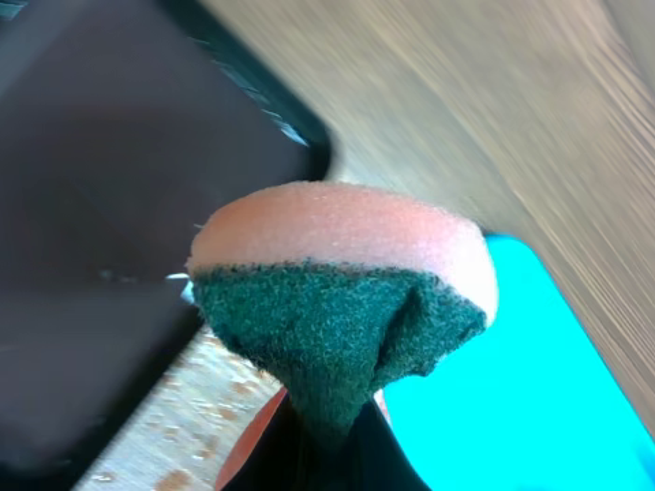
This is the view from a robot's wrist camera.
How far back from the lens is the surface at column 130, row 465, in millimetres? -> 277
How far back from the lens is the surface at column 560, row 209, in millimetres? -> 373
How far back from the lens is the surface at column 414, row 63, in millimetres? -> 312
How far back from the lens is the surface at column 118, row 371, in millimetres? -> 262
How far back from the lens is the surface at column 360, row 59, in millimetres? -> 298
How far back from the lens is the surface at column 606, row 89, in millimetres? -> 375
